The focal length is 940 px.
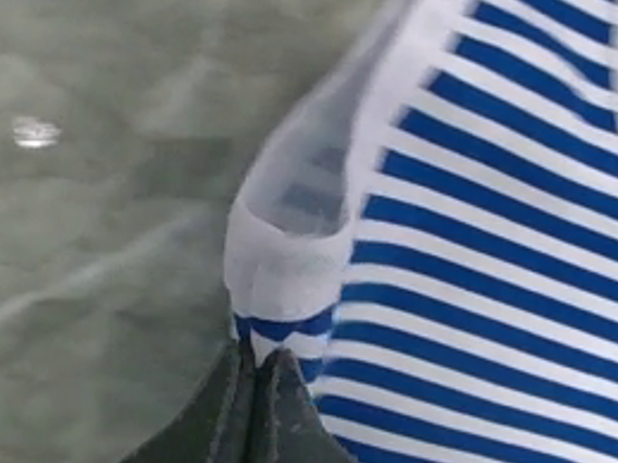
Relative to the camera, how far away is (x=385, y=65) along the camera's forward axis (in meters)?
0.203

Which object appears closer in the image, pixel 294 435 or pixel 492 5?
pixel 294 435

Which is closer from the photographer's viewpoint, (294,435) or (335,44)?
(294,435)

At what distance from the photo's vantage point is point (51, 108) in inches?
7.20

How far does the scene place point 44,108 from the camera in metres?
0.182

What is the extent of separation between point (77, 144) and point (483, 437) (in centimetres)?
12.2

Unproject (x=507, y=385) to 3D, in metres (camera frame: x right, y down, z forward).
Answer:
(0.049, 0.038, 0.232)

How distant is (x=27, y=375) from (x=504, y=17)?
0.424ft

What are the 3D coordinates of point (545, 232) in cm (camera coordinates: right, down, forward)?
(5.7, 0.0, 22.6)

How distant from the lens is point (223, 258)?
0.201 m

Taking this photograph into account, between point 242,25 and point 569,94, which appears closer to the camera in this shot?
point 242,25

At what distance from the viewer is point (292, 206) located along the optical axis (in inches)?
7.95

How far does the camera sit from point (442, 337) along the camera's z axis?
0.223 meters

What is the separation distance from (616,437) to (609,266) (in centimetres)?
4.8

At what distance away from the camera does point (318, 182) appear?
7.99 inches

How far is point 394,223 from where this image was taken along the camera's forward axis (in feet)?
0.693

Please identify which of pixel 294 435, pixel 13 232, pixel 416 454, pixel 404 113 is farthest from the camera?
pixel 416 454

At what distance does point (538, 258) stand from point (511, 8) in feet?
0.196

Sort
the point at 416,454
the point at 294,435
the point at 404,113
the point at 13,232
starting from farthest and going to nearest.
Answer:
the point at 416,454
the point at 404,113
the point at 13,232
the point at 294,435

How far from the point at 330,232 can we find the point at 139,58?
0.055m

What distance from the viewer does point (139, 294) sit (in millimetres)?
197

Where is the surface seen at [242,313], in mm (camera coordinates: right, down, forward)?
(-14, 18, 200)

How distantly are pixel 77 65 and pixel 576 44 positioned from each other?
113 millimetres
